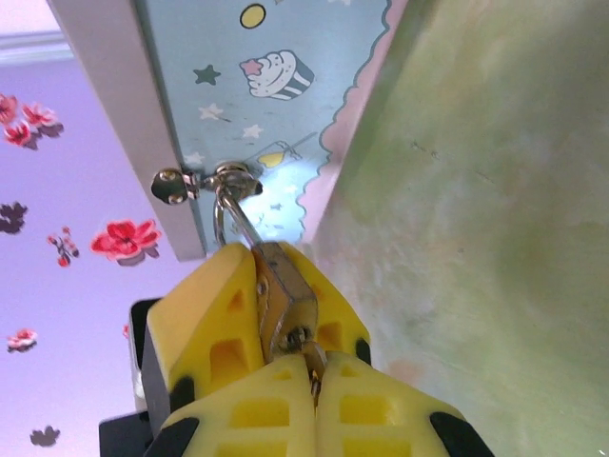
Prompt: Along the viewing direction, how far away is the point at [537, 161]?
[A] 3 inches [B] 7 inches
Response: A

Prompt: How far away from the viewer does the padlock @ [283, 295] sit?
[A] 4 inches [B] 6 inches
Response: A

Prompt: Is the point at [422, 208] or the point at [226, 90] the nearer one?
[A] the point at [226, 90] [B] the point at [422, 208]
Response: A

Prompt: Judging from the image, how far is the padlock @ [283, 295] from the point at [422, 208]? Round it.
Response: 3 inches.

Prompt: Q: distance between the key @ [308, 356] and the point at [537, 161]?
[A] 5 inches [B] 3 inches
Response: B

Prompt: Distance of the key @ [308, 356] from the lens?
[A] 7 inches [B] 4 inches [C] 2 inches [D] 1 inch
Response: B

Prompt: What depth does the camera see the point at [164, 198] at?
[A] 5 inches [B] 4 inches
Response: A

